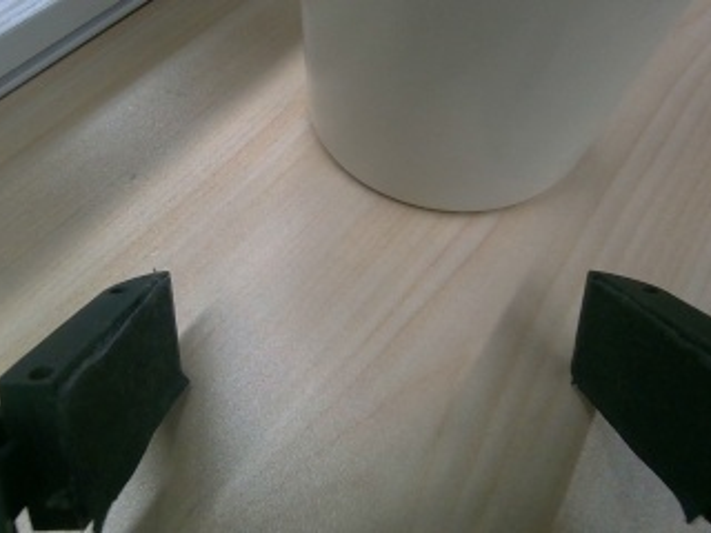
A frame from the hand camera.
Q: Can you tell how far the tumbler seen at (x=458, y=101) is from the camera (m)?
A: The estimated depth of the tumbler seen at (x=458, y=101) from the camera is 0.098 m.
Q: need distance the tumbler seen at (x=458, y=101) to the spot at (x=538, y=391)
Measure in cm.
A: The spot at (x=538, y=391) lies at a distance from the tumbler seen at (x=458, y=101) of about 6.7 cm.
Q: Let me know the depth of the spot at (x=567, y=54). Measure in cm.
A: The distance between the lens and the spot at (x=567, y=54) is 8.8 cm.
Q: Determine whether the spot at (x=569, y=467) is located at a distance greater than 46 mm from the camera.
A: Yes
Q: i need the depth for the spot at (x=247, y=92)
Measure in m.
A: The spot at (x=247, y=92) lies at roughly 0.150 m from the camera.
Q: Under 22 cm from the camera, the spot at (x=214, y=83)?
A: Yes
